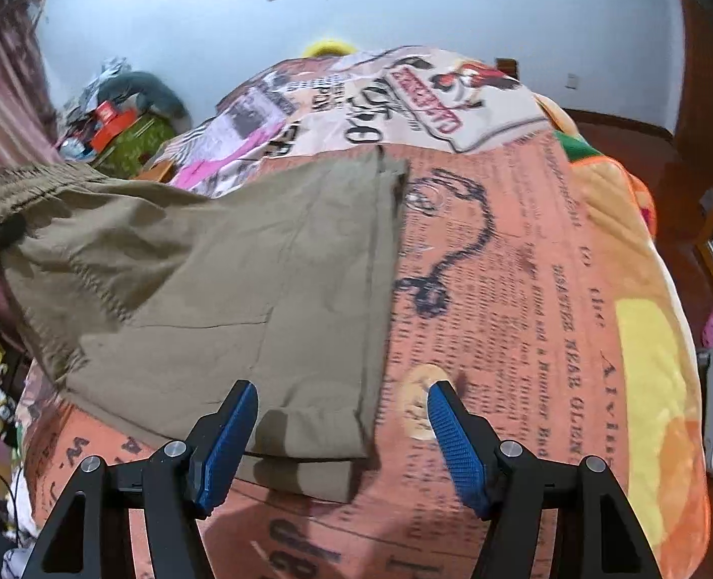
Of the two, point <505, 373> and point <452, 553>, the farther is point <505, 373>.
When point <454, 260> and point <481, 390> are compared by distance to the camera, the closer is point <481, 390>.
How much farther point <266, 475> is than point <344, 552> from the camera: 2.3 cm.
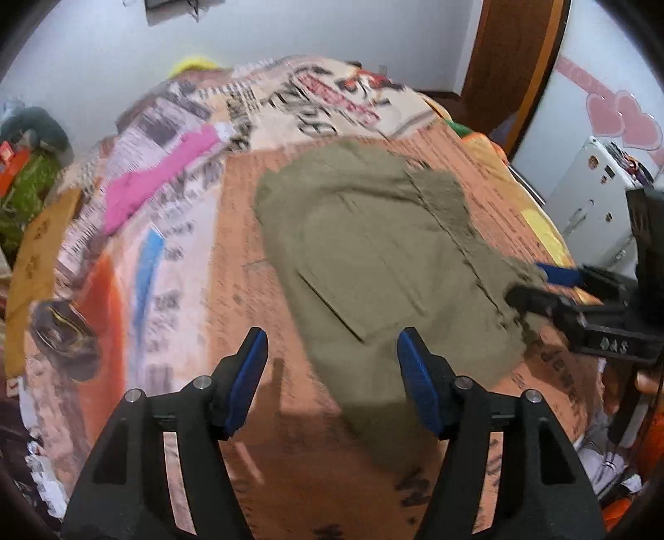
Of the two, point <344, 306> and point <267, 105>, the farther is point <267, 105>.
When point <460, 163> and point <247, 220> are compared by distance to the camera, the closer is point <247, 220>.
